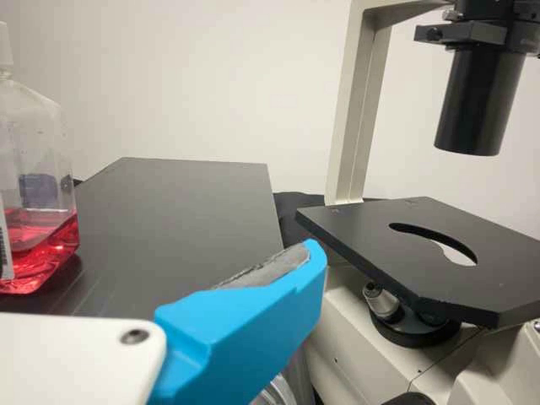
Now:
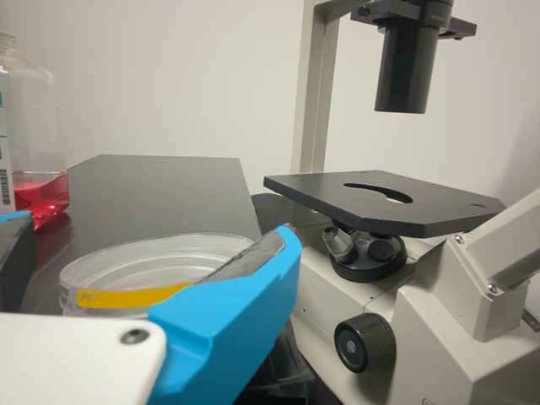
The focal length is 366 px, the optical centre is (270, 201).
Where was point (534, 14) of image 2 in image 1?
out of view
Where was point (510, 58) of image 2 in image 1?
out of view
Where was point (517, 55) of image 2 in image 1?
out of view
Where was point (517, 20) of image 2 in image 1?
out of view
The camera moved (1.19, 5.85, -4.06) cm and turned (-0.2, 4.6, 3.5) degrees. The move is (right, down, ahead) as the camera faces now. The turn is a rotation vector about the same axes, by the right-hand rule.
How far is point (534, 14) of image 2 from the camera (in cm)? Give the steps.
Match in image 1: out of view, so can't triangulate
Depth by eye: about 53.5 cm
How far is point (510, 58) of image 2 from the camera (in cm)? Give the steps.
Match in image 1: out of view, so can't triangulate
Depth by eye: about 57.4 cm
